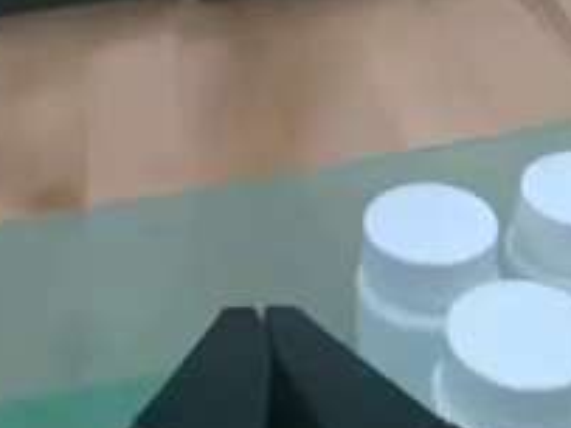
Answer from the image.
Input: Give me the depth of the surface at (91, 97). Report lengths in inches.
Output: About 18.2 inches from the camera.
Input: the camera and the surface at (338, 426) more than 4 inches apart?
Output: no
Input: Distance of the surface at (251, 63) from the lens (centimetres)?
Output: That's 47.7 centimetres.
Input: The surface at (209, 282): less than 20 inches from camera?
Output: yes
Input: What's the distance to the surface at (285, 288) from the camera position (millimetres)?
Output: Its depth is about 301 millimetres.
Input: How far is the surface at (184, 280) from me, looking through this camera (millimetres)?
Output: 296 millimetres from the camera.
